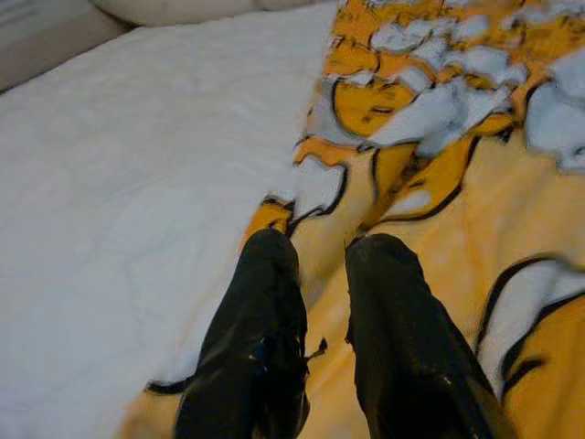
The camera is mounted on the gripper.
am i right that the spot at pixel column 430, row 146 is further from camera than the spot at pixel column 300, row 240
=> yes
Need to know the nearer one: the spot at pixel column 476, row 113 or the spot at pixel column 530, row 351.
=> spot at pixel column 530, row 351
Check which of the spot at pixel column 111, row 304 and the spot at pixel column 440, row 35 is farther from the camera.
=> spot at pixel column 440, row 35
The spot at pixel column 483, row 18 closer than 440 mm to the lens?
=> no
